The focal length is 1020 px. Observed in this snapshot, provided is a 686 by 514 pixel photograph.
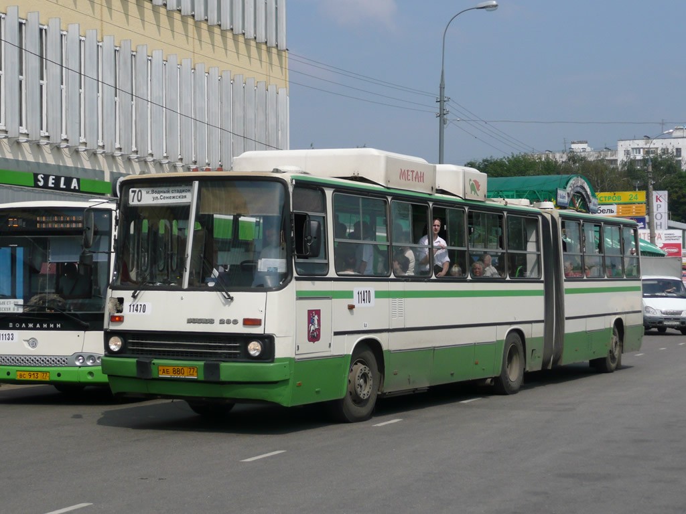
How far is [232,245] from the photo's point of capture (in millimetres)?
10547

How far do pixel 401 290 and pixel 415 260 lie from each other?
57 cm

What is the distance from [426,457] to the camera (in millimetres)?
9352

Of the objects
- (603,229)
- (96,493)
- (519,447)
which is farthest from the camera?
(603,229)

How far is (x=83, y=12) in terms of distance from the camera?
28359 mm

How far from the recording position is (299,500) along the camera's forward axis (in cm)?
738

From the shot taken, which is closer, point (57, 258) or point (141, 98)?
point (57, 258)

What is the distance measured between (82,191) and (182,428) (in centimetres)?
1848

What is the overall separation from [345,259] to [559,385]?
6.93 meters

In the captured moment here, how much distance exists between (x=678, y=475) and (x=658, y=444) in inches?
68.9

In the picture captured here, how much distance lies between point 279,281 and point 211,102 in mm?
24911

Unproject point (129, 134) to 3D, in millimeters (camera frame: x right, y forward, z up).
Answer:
(-6327, 30297, 3645)

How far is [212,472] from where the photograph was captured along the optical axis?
8500 millimetres

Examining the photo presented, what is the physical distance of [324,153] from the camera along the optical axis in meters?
12.5

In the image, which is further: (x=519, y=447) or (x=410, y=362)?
(x=410, y=362)

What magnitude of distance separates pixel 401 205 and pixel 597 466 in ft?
15.8

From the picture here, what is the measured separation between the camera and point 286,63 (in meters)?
39.5

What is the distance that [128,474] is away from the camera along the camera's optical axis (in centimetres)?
845

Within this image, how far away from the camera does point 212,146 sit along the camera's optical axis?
34531mm

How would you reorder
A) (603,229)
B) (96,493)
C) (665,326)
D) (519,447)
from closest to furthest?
(96,493) → (519,447) → (603,229) → (665,326)

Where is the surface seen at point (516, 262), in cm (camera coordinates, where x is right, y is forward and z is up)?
(268, 1580, -8)

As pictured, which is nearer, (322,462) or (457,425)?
(322,462)

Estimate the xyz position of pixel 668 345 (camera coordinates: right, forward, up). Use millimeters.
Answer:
(8902, 27906, -2406)
